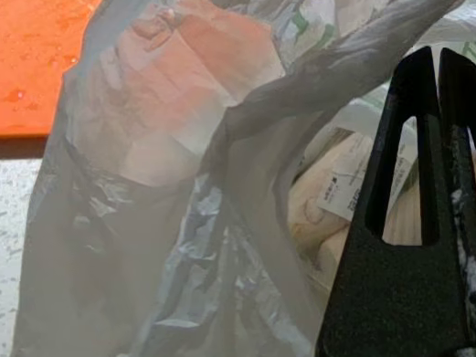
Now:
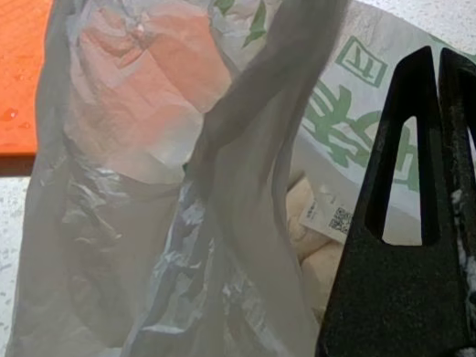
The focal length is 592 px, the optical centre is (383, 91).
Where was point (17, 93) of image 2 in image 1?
[24, 73]
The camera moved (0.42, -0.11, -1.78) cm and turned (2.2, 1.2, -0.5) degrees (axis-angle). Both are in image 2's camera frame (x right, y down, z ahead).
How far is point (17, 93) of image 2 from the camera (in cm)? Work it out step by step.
Same point in image 1: (24, 73)
Lens distortion: small
Corrected for the turn = (24, 73) rotated by (-2.2, -1.2, 0.5) degrees = (7, 92)
Shift in x = 7 - 17 = -10 px
Pixels from centre = 7 - 383 = -376 px
Depth = (focal length × move right - pixels from centre × move ahead) / shift = (592 × 0.42 - (-376) × (-1.78)) / (-10) = (248.64 - 669.28) / (-10) = -420.64 / (-10) = 42.1 cm
